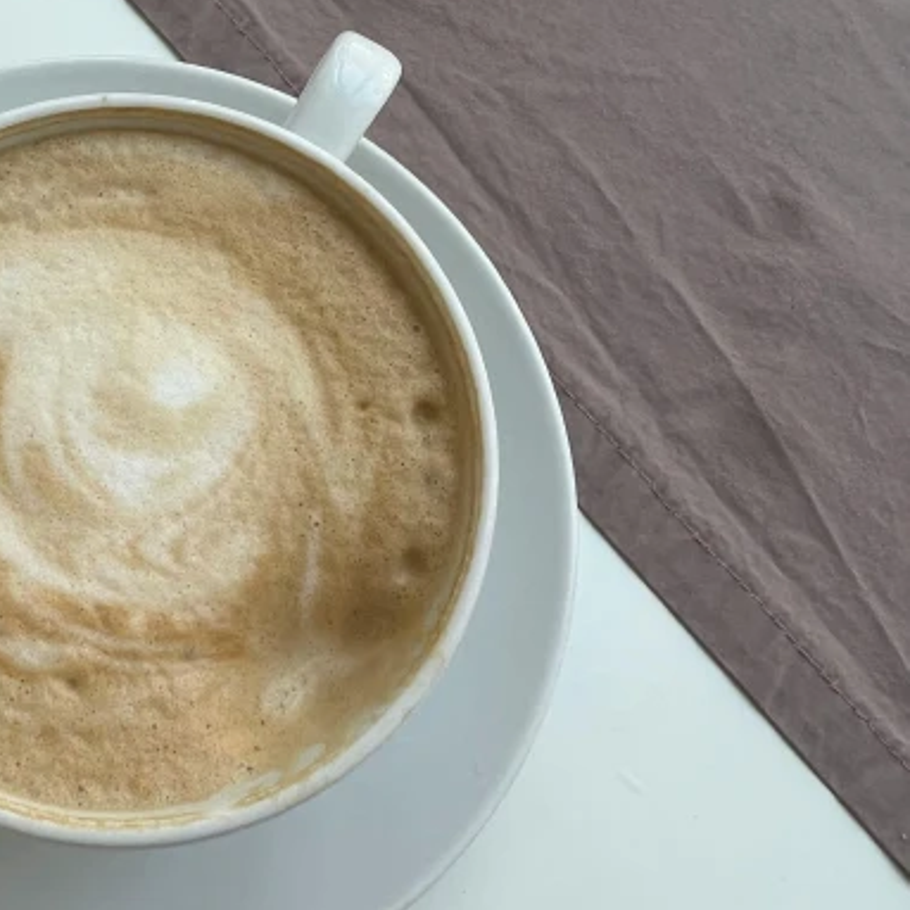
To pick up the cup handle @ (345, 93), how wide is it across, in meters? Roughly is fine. roughly 0.01 m
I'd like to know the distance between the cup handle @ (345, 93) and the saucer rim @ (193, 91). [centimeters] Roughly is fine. roughly 3 cm
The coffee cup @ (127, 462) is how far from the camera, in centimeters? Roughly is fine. roughly 32 cm
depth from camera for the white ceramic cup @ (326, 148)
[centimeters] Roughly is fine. roughly 33 cm
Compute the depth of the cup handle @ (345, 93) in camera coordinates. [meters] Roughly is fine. roughly 0.33 m
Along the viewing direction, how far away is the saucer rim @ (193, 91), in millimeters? roughly 353 mm
